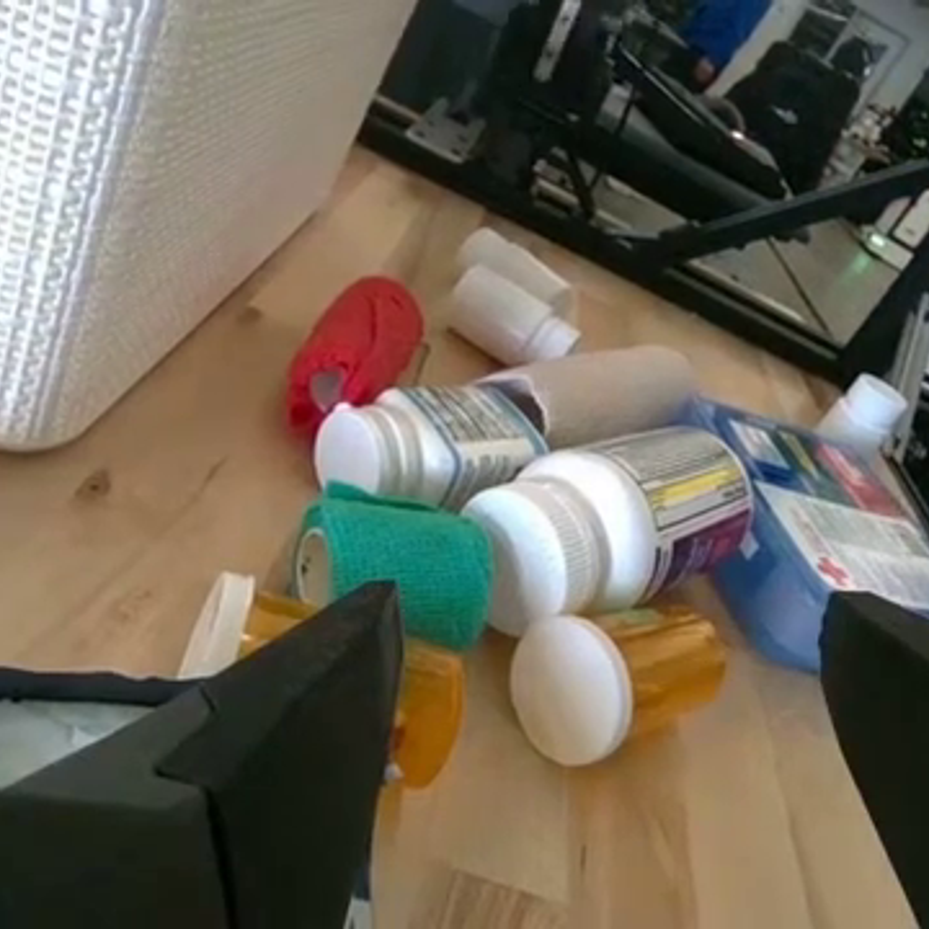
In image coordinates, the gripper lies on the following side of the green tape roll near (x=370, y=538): right.
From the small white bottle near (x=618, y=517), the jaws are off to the left as seen in the photo.
